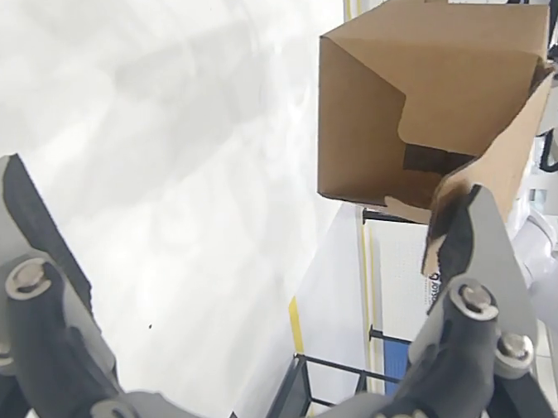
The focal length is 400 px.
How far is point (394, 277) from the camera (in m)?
3.647
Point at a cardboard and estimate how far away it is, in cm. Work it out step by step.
Pixel: (435, 93)
Opposite edges: (319, 102), (544, 105)
Size in the image = sqrt((544 - 319)^2 + (105 - 102)^2) = 225 px
Physical size: about 8.2 cm
Distance = focal length * physical size / size in the image = 400 * 8.2 / 225 = 14.6 cm
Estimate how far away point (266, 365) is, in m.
1.949
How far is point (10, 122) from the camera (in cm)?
17.6
